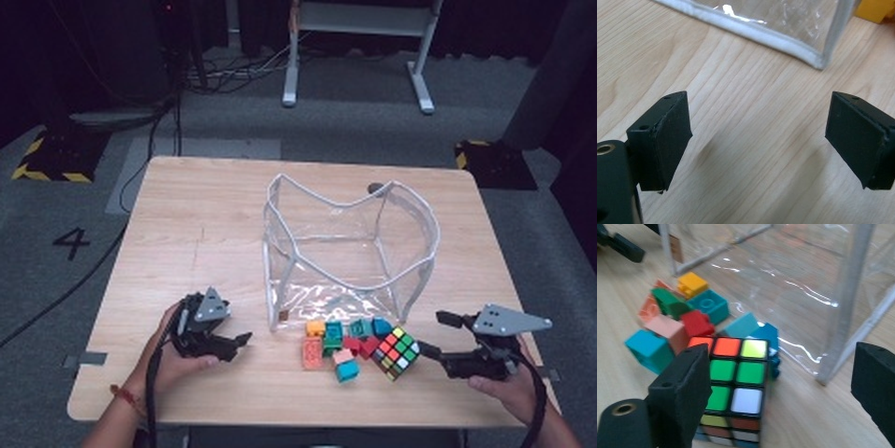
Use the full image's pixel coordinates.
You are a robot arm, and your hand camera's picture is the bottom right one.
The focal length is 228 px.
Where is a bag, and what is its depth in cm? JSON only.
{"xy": [823, 273], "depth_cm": 30.1}
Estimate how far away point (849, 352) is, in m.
0.216
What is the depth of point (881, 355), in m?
0.084
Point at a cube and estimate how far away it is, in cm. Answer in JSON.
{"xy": [734, 383], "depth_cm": 13.7}
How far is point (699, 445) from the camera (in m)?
0.168
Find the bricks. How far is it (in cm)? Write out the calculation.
Location: (682, 312)
Edges: (651, 293), (684, 313)
Apparent size = √((684 - 651)² + (313 - 293)²) = 39 px
Real size ≈ 3.6 cm
Distance = focal length × real size / apparent size = 228 × 3.6 / 39 = 21.0 cm
